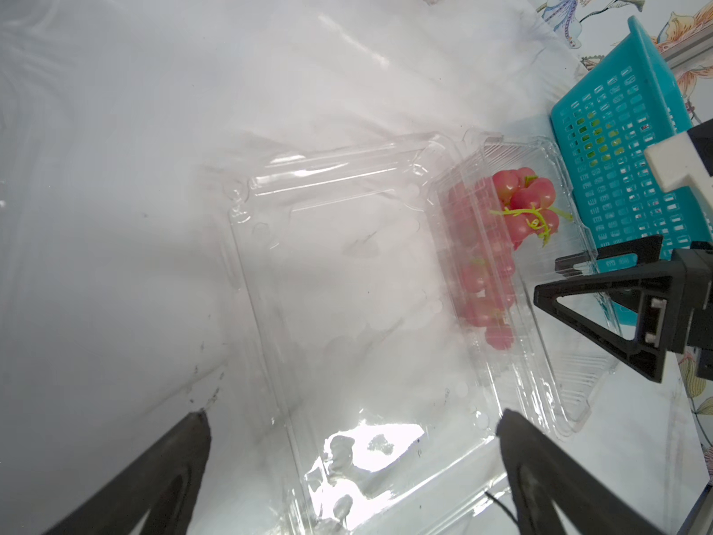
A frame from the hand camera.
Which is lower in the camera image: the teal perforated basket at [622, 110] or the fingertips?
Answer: the fingertips
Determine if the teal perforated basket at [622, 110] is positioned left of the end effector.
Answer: no
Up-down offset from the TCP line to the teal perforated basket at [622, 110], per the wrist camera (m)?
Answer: 0.078 meters up
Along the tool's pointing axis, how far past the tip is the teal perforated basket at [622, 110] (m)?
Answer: approx. 0.305 meters
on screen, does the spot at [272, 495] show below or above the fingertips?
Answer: below
